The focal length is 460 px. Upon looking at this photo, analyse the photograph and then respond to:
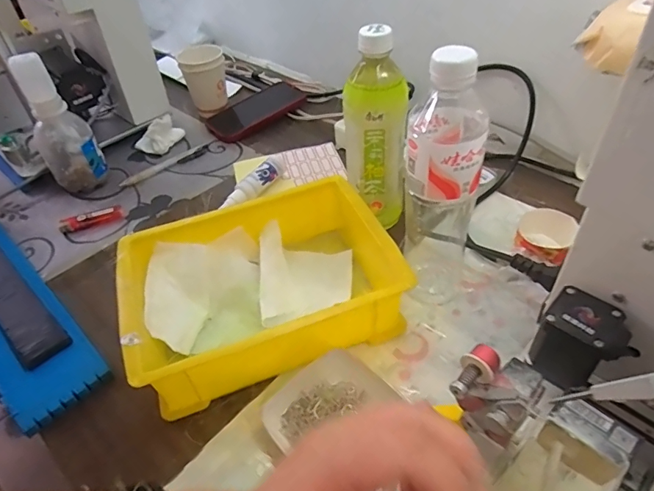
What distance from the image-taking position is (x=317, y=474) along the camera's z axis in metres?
0.173

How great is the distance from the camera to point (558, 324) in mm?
304

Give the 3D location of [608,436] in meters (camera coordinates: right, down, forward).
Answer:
(0.181, 0.123, 0.295)

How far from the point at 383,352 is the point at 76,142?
475 mm

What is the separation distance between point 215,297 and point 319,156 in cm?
28.7

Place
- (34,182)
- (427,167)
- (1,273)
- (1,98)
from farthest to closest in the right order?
(1,98)
(34,182)
(1,273)
(427,167)

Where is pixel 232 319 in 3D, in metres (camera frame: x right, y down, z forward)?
(-0.091, 0.071, 0.441)

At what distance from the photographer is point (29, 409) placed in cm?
39.4

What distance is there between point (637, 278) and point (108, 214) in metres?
0.564

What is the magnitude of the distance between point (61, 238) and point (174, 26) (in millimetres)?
625

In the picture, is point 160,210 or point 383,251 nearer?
point 383,251

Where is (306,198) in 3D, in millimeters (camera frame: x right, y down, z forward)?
(-22, -51, 494)

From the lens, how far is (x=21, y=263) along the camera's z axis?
1.724 feet

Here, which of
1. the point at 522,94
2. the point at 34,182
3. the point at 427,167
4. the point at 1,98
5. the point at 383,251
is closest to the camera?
the point at 427,167

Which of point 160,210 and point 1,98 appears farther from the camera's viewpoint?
point 1,98

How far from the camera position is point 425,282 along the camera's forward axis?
0.469 metres

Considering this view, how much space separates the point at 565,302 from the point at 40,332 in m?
0.459

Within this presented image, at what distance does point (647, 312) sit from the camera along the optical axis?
0.313 metres

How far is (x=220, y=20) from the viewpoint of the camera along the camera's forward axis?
1001 millimetres

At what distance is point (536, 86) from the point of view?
1.759 ft

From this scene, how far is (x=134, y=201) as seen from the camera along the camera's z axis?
60.5cm

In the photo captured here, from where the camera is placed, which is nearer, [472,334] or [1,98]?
[472,334]

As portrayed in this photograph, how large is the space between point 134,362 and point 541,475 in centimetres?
30.3
